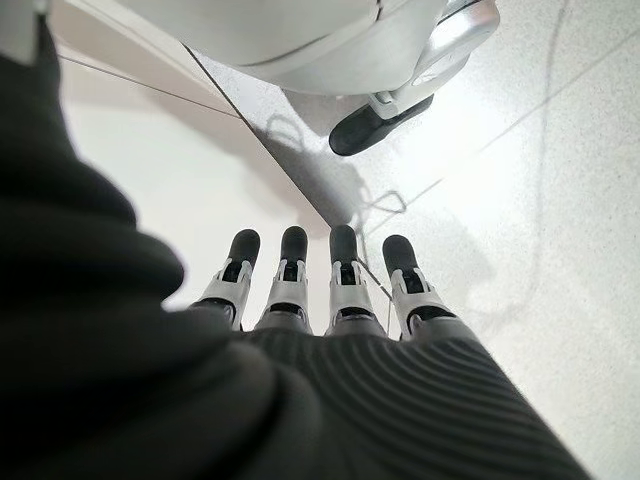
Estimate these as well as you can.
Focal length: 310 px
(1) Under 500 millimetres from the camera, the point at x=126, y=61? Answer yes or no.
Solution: Yes
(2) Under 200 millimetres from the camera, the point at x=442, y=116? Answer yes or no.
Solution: No
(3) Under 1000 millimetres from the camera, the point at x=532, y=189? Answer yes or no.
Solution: Yes
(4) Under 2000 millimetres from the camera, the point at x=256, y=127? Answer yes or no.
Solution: Yes
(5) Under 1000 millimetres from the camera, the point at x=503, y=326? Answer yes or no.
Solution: Yes
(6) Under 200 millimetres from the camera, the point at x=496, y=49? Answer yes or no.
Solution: No
